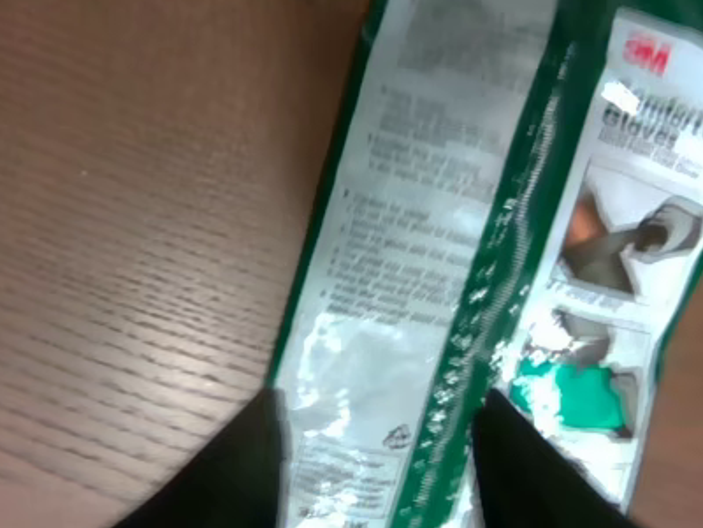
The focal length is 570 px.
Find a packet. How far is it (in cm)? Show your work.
Position in the image: (586, 23)
Endpoints: (329, 158), (694, 280)
Size in the image = √((694 − 329)² + (280 − 158)²) = 385 px
True size ≈ 13.1 cm
Depth = focal length × true size / size in the image = 570 × 13.1 / 385 = 19.4 cm
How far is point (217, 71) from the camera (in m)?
0.181
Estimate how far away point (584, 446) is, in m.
0.191
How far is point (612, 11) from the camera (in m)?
0.178
